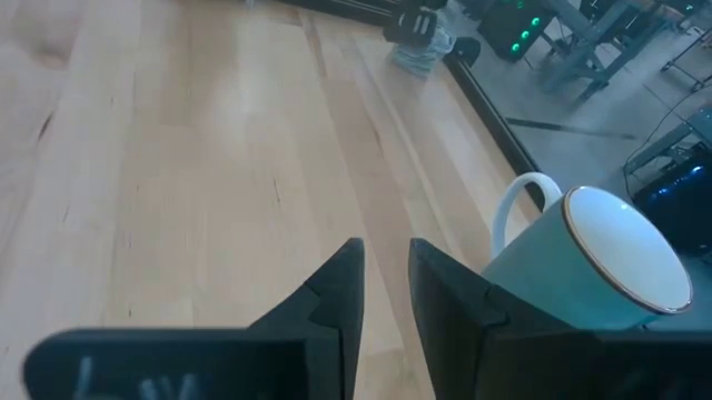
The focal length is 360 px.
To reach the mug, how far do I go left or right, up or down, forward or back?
132 mm to the right, 58 mm down and 94 mm forward.
